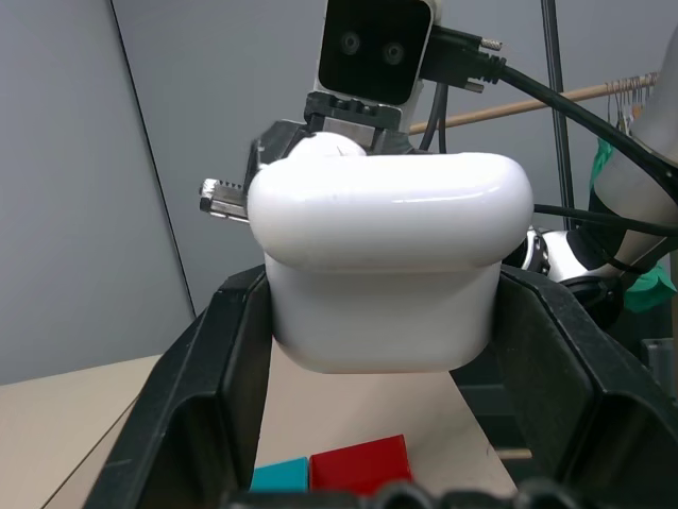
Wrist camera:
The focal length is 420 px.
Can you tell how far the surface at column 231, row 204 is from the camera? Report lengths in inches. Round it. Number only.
6
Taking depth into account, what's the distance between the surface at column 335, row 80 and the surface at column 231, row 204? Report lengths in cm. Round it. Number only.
7
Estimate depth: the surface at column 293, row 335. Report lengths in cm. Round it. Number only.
9
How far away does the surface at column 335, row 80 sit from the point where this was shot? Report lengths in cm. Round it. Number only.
17
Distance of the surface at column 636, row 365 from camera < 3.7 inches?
yes
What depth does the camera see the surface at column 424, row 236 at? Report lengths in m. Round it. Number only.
0.07
